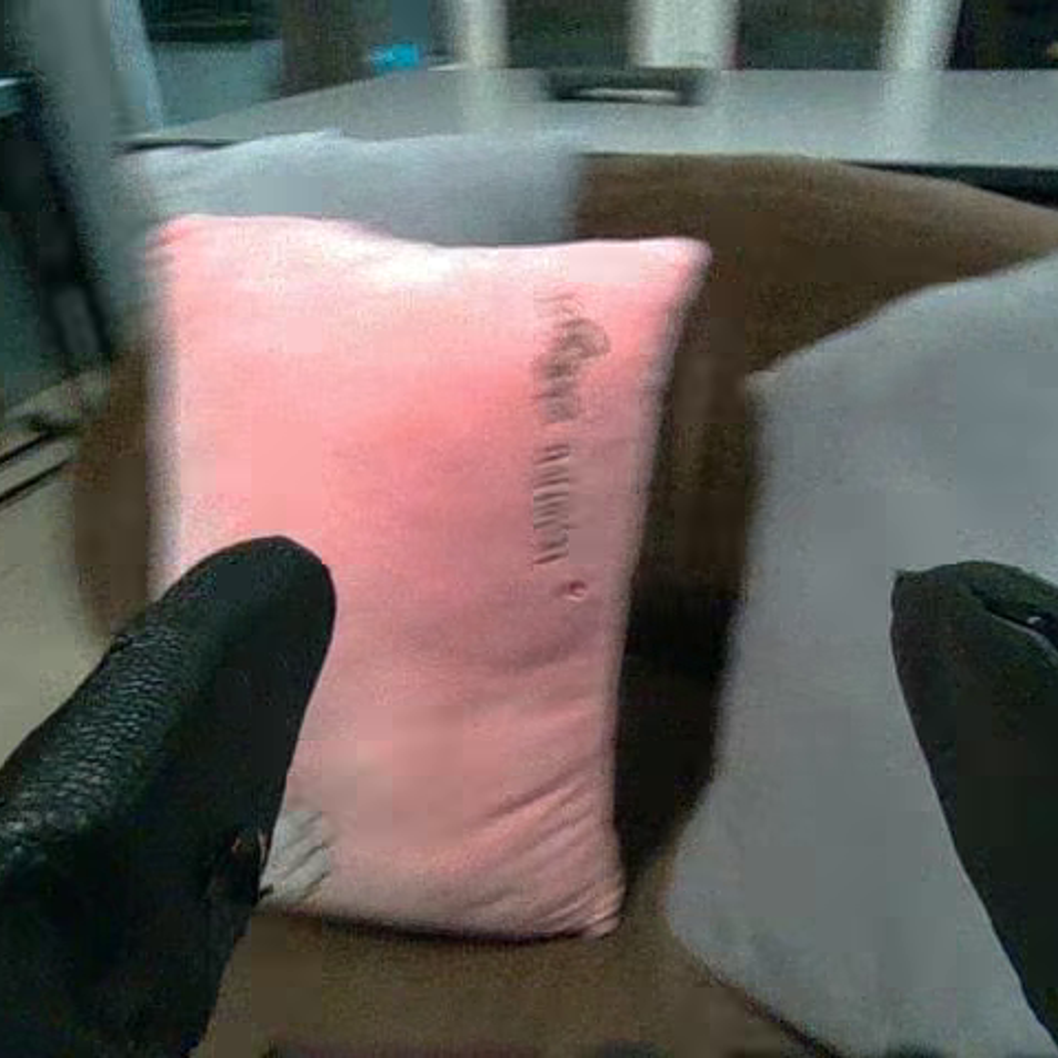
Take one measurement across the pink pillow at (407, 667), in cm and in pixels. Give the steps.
Real size ≈ 35.9 cm
Edges: (393, 922), (432, 247)
Size in pixels = sqrt((432 - 393)^2 + (922 - 247)^2) = 676 px
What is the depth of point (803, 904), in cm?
43.0
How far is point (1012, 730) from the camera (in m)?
0.08
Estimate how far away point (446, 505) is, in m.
0.43
